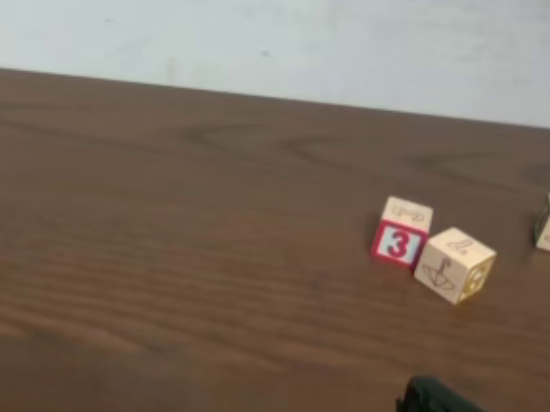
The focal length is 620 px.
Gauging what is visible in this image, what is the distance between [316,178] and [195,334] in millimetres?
201

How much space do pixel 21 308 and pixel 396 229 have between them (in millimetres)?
231

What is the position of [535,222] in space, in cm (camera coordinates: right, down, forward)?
(18.8, 1.1, 49.4)

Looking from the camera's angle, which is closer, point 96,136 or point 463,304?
point 463,304

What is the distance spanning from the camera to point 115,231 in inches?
15.72

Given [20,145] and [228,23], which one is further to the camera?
[228,23]

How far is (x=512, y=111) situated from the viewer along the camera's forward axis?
0.637m

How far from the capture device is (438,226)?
1.530ft

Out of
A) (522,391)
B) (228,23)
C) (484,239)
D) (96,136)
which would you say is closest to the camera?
(522,391)

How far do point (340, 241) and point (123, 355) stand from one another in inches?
6.95

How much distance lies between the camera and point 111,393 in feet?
0.957

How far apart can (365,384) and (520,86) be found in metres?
0.401

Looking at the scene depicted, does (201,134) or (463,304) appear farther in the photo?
(201,134)

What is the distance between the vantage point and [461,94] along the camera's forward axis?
624 millimetres

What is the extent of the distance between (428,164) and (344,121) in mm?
93

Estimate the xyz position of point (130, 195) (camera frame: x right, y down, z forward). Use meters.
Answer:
(-0.104, -0.007, 0.436)

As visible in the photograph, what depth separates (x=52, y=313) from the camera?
1.077ft

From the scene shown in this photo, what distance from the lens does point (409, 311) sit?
382 mm

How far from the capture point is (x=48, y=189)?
0.427m

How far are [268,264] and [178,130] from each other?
185mm

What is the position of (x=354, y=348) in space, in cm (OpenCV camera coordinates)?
(4.1, 7.7, 34.9)

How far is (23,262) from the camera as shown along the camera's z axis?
1.175 ft

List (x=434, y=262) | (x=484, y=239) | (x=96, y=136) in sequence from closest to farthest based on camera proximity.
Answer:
(x=434, y=262), (x=484, y=239), (x=96, y=136)
